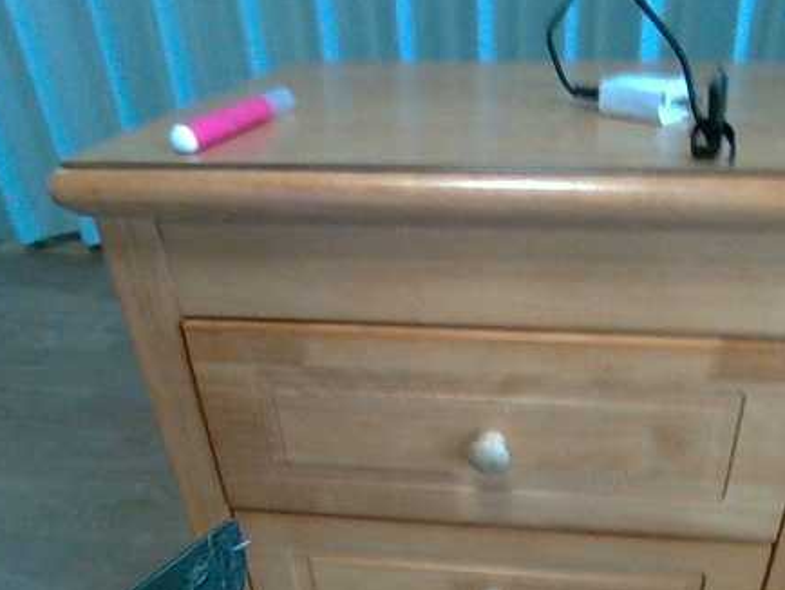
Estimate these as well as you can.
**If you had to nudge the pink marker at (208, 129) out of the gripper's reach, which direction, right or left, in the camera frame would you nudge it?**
Left.

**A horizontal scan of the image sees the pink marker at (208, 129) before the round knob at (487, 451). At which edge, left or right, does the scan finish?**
Right.

